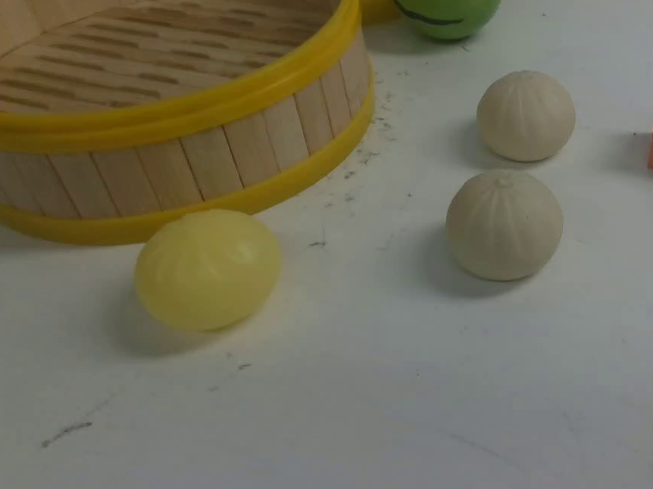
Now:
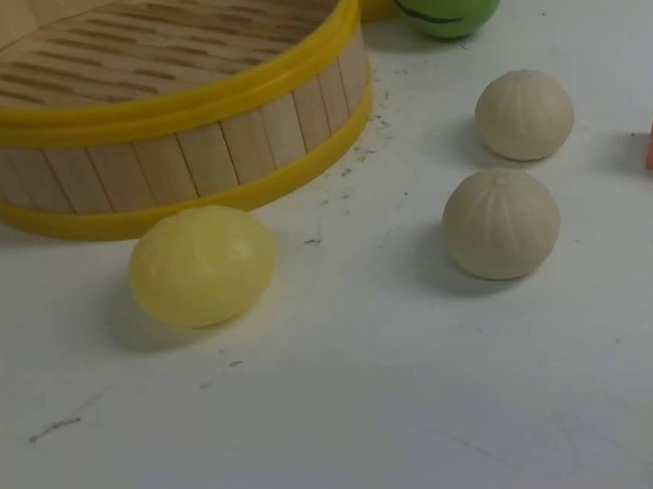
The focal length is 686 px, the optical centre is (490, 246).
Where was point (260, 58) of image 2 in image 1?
[262, 61]
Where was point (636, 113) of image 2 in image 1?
[638, 113]
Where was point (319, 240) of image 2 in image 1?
[323, 242]
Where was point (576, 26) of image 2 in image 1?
[577, 25]
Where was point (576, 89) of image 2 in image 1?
[577, 89]
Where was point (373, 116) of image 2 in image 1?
[375, 118]
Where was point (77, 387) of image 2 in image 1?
[85, 391]
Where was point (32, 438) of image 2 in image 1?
[41, 443]
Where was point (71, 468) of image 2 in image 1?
[80, 472]
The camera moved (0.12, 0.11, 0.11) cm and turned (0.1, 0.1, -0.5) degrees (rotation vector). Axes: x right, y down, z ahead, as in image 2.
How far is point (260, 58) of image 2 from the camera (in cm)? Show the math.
Match in image 1: (262, 61)
Lens distortion: small
Corrected for the turn = (262, 61) rotated by (-0.1, -0.1, 0.5) degrees = (262, 60)
Shift in x = 262 − 260 = 2 px, too small to triangulate
Depth ≈ 39.0 cm
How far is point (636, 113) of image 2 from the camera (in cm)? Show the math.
Match in image 1: (638, 113)
Lens distortion: small
Corrected for the turn = (638, 113) rotated by (-0.1, -0.1, 0.5) degrees = (638, 116)
Shift in y = 116 − 113 = 3 px, too small to triangulate
Depth ≈ 38.6 cm
